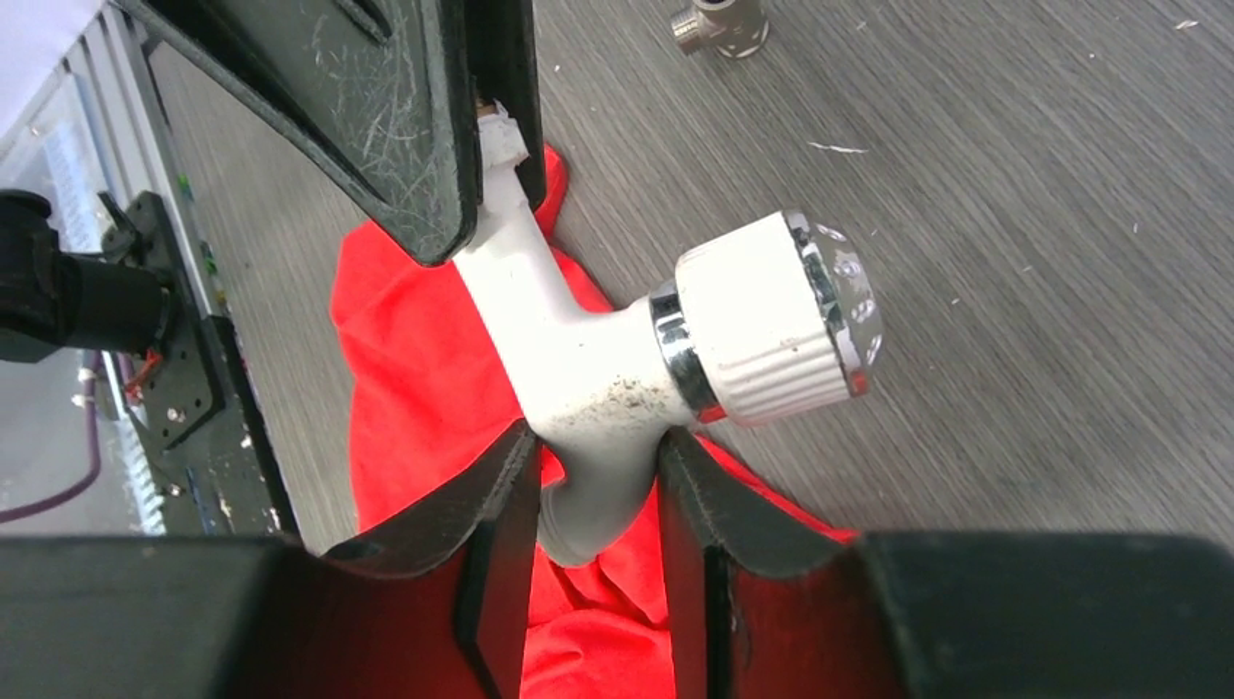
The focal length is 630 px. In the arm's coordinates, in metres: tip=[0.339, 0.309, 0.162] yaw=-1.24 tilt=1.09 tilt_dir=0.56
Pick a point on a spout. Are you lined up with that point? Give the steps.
Spout: pixel (590, 503)
Spot straight below the gripper: (596, 433)
Error right in the image ≈ 0.003 m
Error up in the image ≈ -0.016 m
Image right, in the arm's axes = (cos(yaw), sin(yaw)) = (cos(-1.24), sin(-1.24)) = (0.325, -0.946)
Image up, in the arm's axes = (-sin(yaw), cos(yaw)) = (0.946, 0.325)
Move = error right × image right + error up × image up = 0.003 × (0.325, -0.946) + (-0.016) × (0.946, 0.325) = (-0.014, -0.008) m
Target = tip + move = (0.339, 0.309) + (-0.014, -0.008) = (0.325, 0.301) m
Distance to move = √((-0.014)² + (-0.008)²) = 0.016 m
Lined up (within 0.02 m)? 0.016 < 0.02, so yes
